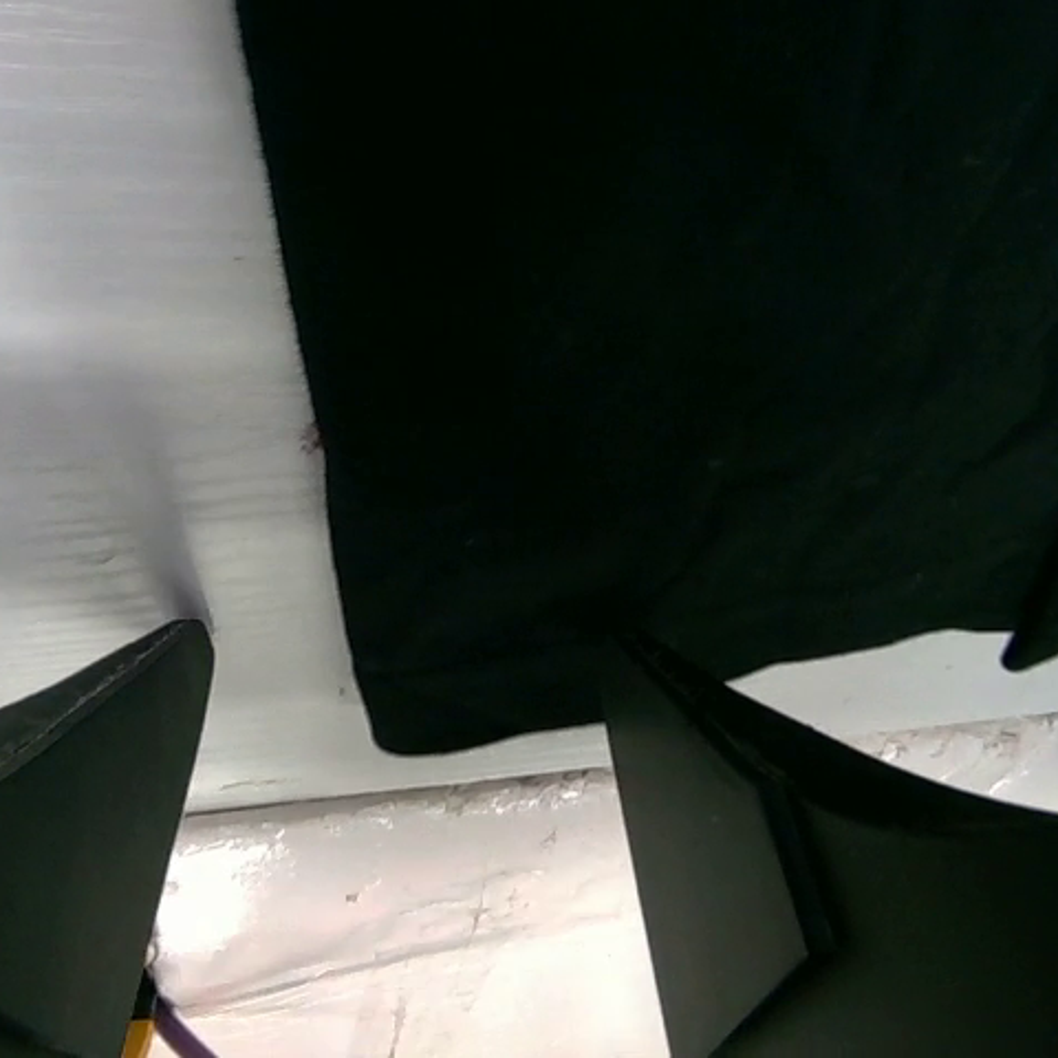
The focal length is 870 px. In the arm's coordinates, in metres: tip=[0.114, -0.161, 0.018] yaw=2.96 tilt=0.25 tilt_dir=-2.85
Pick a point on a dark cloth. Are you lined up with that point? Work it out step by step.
Dark cloth: pixel (724, 320)
Going straight down, the gripper lands at: (399, 628)
Error right in the image ≈ 0.048 m
Error up in the image ≈ 0.056 m
Image right, in the arm's axes = (cos(yaw), sin(yaw)) = (cos(2.96), sin(2.96)) = (-0.984, 0.181)
Image up, in the arm's axes = (-sin(yaw), cos(yaw)) = (-0.181, -0.984)
Move = error right · image right + error up · image up = 0.048 · (-0.984, 0.181) + 0.056 · (-0.181, -0.984) = (-0.057, -0.046) m
Goal = tip + move = (0.114, -0.161) + (-0.057, -0.046) = (0.057, -0.207) m
Distance to move = √((-0.057)² + (-0.046)²) = 0.073 m
Lined up (within 0.02 m)? 0.073 ≥ 0.02, so no
